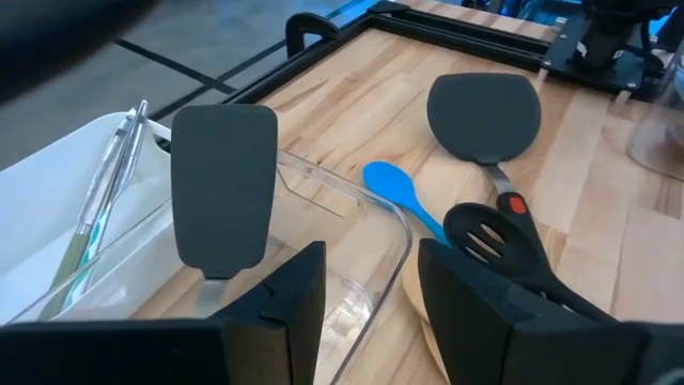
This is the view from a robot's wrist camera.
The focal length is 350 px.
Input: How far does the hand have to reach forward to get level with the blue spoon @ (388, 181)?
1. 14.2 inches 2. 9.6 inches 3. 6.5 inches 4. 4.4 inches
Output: 2
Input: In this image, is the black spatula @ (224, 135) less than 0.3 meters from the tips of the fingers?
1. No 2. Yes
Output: 2
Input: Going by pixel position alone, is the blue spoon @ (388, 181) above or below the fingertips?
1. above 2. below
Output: 1
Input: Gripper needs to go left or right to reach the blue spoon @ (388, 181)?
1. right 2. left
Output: 1
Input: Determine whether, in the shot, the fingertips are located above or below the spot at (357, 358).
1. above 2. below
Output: 1
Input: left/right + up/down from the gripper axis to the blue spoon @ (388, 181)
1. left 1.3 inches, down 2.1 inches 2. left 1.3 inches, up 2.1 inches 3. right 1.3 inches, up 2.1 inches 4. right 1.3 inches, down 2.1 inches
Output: 4
